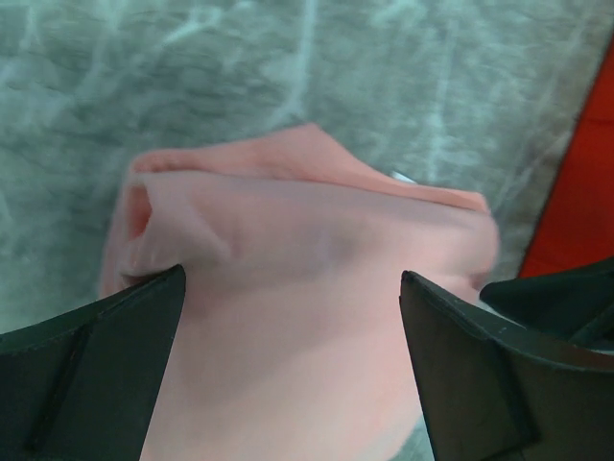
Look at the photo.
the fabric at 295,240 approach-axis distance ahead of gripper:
1.0 in
